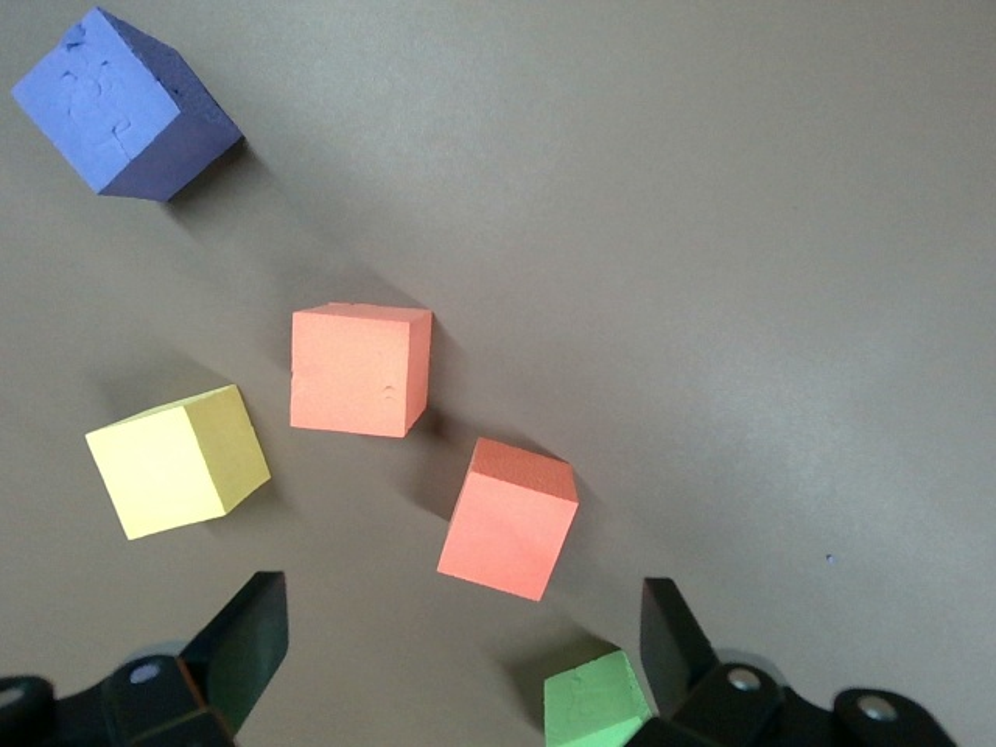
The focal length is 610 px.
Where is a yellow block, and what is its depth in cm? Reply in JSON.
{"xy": [176, 461], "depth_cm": 32.0}
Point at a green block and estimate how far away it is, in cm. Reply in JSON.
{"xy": [595, 702], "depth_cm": 36.6}
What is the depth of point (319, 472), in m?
0.38
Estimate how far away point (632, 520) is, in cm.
38.0
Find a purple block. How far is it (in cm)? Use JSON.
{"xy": [126, 106], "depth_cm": 28.4}
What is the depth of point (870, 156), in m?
0.33
